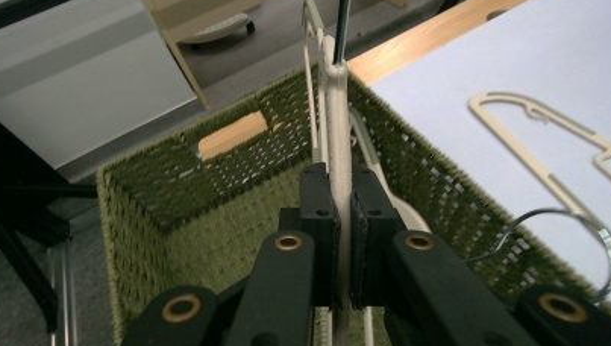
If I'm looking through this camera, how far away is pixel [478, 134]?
About 394 millimetres

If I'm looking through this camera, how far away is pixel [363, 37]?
About 1632 millimetres

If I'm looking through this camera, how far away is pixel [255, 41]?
About 1781 millimetres

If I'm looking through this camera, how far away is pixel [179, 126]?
About 1456 millimetres

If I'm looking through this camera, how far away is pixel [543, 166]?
About 351 millimetres

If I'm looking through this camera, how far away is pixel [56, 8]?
About 1029 millimetres

